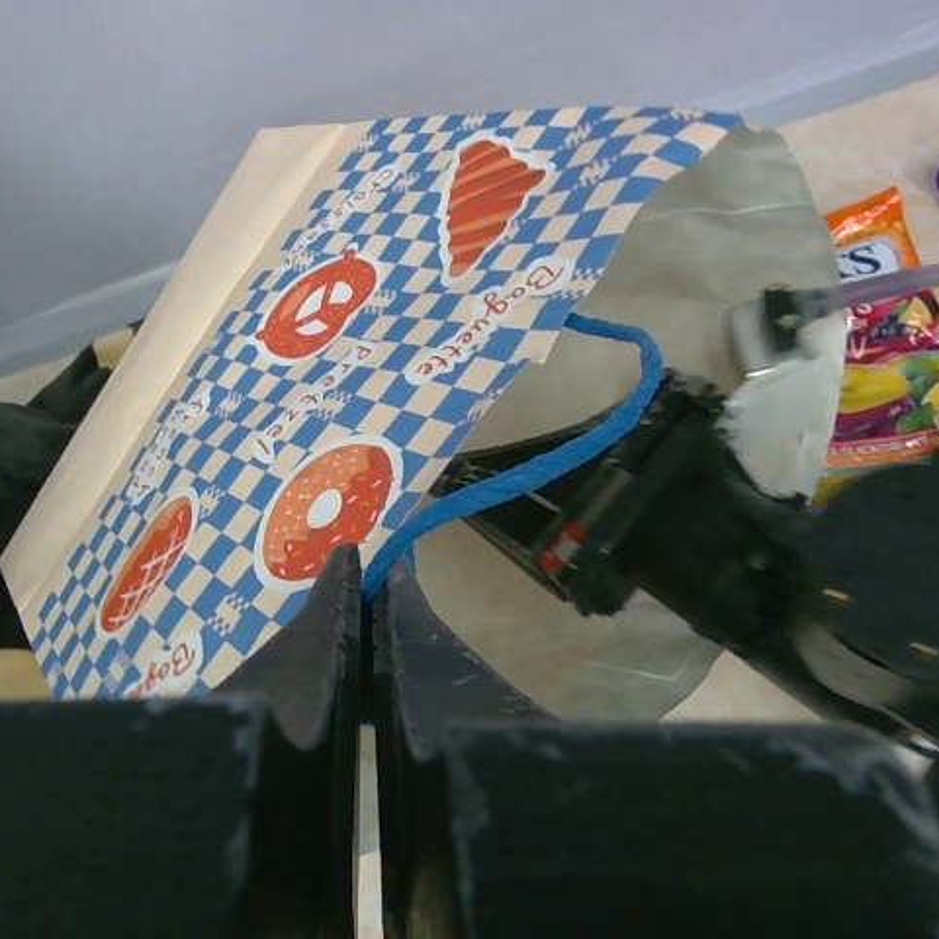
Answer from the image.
left/right shift for the orange packet at (912, 396)	Right by 289 millimeters
forward gap from the fingertips along the tool axis to the orange packet at (912, 396)	214 millimeters
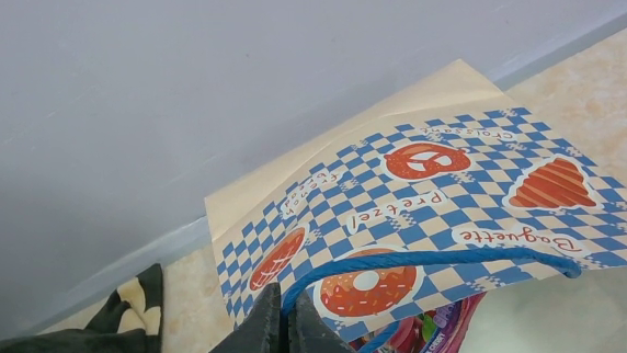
left/right shift for the cream blue-checkered paper bag at (447, 167)	Right by 99 millimeters
forward gap from the fingertips along the tool axis to the cream blue-checkered paper bag at (447, 167)	124 millimeters
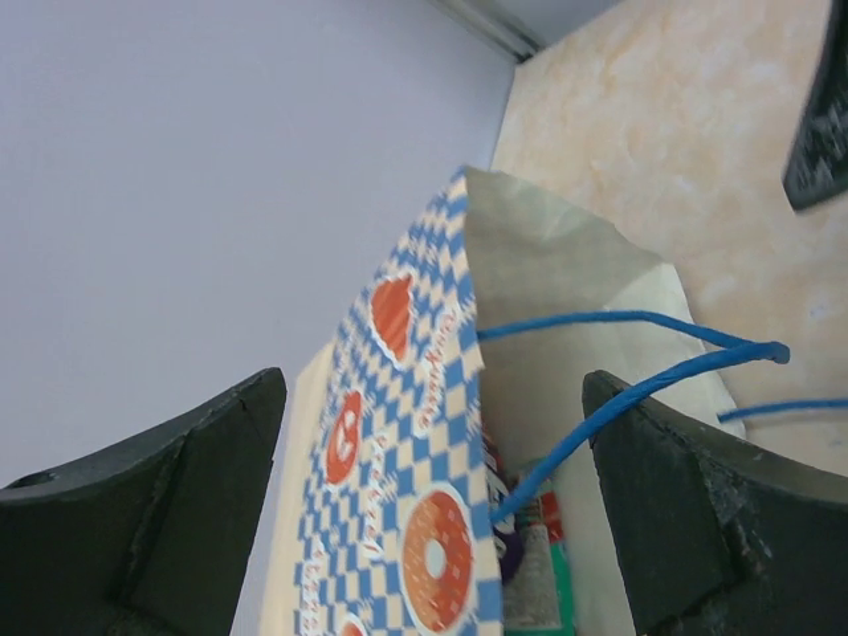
left/right shift for the cream blue-checkered paper bag at (384, 550)	Left by 20 millimeters
